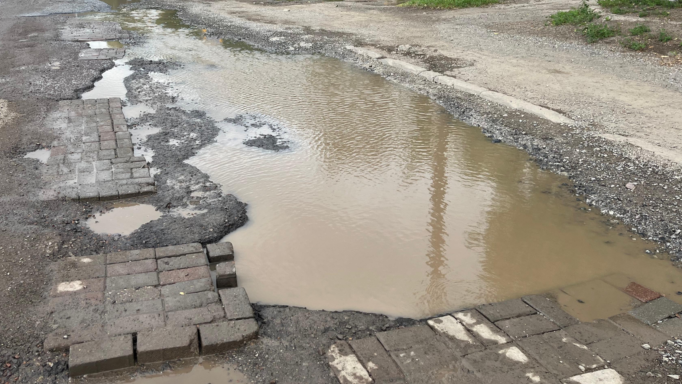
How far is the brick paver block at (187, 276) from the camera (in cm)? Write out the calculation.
Edge pixels: (159, 278), (209, 270)
True span ≈ 28.1 cm
Apparent span = √((209 - 159)² + (278 - 270)²) = 51 px
Focal length ≈ 560 px
Distance = focal length × true span / apparent span = 560 × 28.1 / 51 = 308.5 cm
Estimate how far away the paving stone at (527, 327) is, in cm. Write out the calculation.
Edge pixels: (495, 323), (559, 328)
True span ≈ 31.3 cm
Apparent span = √((559 - 495)² + (328 - 323)²) = 64 px
Distance = focal length × true span / apparent span = 560 × 31.3 / 64 = 273.9 cm
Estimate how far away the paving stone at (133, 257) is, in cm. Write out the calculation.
Edge pixels: (106, 258), (155, 252)
True span ≈ 28.8 cm
Apparent span = √((155 - 106)² + (258 - 252)²) = 49 px
Distance = focal length × true span / apparent span = 560 × 28.8 / 49 = 329.1 cm
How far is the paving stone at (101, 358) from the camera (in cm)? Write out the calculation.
Edge pixels: (68, 361), (133, 349)
True span ≈ 29.7 cm
Apparent span = √((133 - 68)² + (361 - 349)²) = 66 px
Distance = focal length × true span / apparent span = 560 × 29.7 / 66 = 252.0 cm
